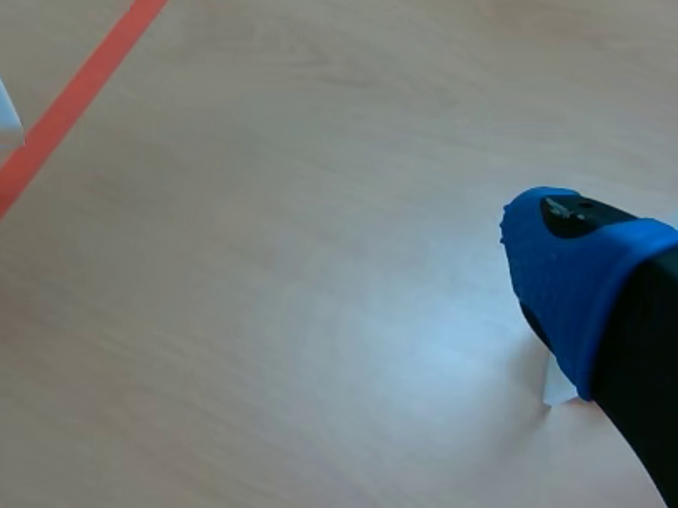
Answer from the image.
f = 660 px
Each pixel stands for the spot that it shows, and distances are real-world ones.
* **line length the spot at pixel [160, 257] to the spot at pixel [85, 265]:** 40 mm
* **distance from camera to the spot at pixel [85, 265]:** 347 mm
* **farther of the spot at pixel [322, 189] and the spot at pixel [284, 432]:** The spot at pixel [322, 189]
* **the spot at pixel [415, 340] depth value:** 353 mm
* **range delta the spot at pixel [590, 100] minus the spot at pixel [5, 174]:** 70 mm
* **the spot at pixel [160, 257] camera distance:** 354 mm
